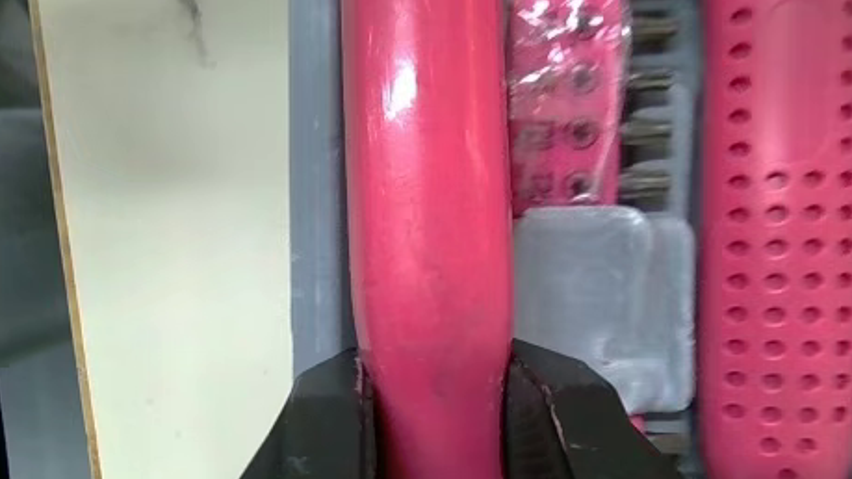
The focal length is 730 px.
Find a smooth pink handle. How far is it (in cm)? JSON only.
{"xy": [422, 15], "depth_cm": 8.7}
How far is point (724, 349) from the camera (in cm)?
10.5
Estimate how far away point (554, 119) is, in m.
0.11
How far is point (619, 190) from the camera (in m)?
0.11
